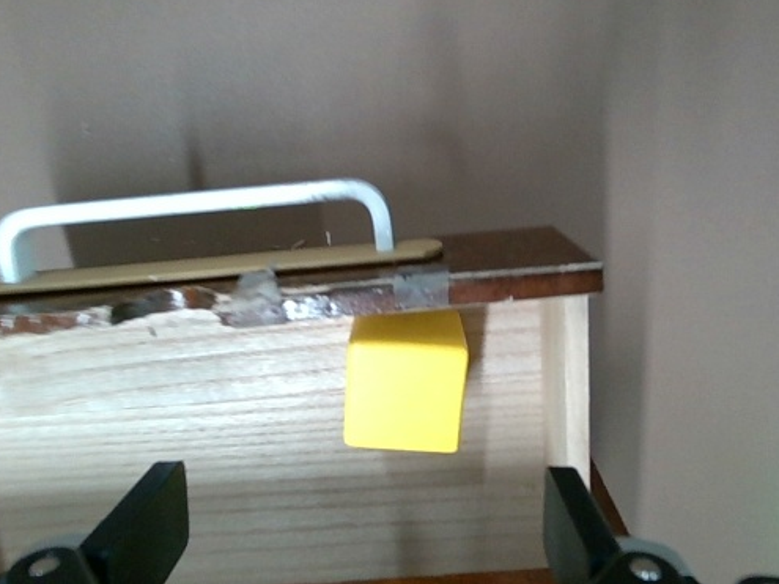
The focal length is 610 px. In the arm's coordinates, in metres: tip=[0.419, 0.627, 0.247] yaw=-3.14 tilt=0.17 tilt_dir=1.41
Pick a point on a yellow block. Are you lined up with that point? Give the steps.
Yellow block: pixel (408, 383)
Going straight down, the gripper lands at: (389, 339)
Error right in the image ~ 0.008 m
Error up in the image ~ -0.020 m
Image right, in the arm's axes = (cos(yaw), sin(yaw)) = (cos(-3.14), sin(-3.14)) = (-1.000, -0.002)
Image up, in the arm's axes = (-sin(yaw), cos(yaw)) = (0.002, -1.000)
Move = error right * image right + error up * image up = 0.008 * (-1.000, -0.002) + (-0.020) * (0.002, -1.000) = (-0.008, 0.020) m
New position = tip + move = (0.419, 0.627) + (-0.008, 0.020) = (0.411, 0.647) m
Distance to move = sqrt((-0.008)**2 + 0.020**2) = 0.022 m
Lined up (within 0.02 m)? 0.022 >= 0.02, so no
